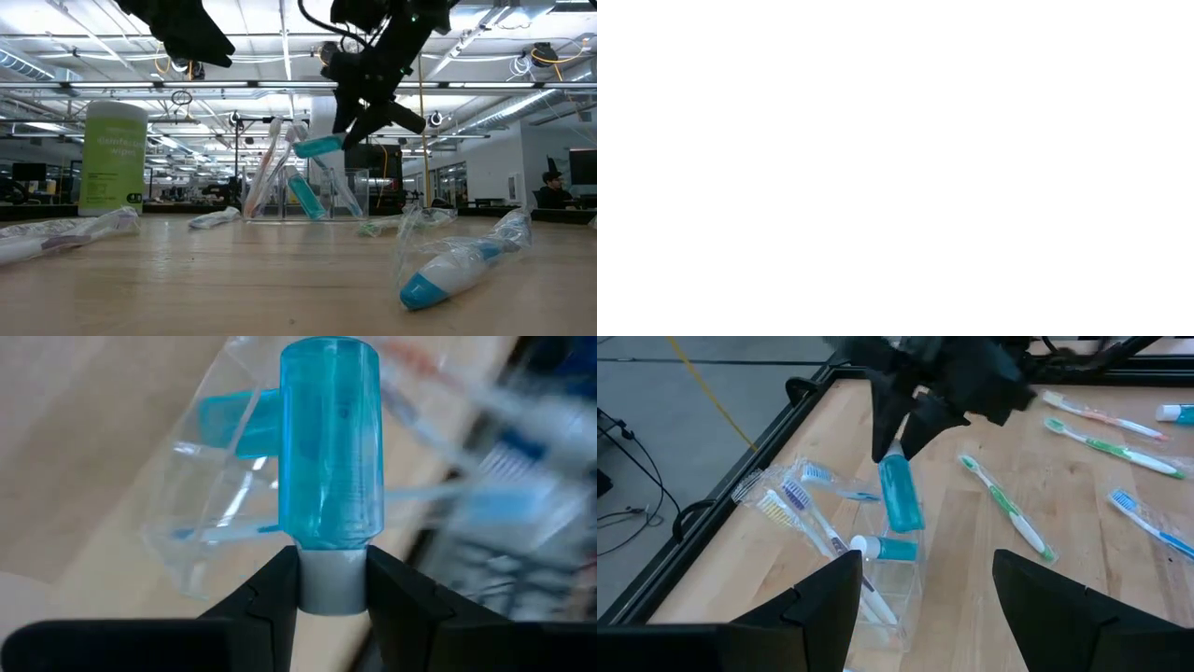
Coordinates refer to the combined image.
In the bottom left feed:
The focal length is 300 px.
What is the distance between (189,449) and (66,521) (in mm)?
73

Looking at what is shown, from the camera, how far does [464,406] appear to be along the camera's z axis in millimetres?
374

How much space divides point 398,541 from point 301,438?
28.3 centimetres

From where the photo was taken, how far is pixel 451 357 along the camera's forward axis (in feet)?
1.10

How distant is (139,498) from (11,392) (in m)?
0.07

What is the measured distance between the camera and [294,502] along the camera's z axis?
0.09 meters

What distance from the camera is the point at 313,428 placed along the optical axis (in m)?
0.09

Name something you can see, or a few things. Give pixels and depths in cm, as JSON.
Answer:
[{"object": "teal tube", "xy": [331, 443], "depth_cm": 8.9}]

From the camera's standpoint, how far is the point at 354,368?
0.09 meters

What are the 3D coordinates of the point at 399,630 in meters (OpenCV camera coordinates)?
(0.024, 0.031, 0.074)

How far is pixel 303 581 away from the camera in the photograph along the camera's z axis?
9.0 cm

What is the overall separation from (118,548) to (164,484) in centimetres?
4.4

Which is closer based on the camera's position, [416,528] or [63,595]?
[63,595]

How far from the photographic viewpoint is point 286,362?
9.9cm

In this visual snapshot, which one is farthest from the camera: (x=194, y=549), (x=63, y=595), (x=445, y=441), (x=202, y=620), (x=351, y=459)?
(x=445, y=441)

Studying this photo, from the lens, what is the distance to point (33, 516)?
14.4 centimetres

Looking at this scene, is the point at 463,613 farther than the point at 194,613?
No

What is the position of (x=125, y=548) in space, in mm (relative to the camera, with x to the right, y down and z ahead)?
(-100, 24, 172)
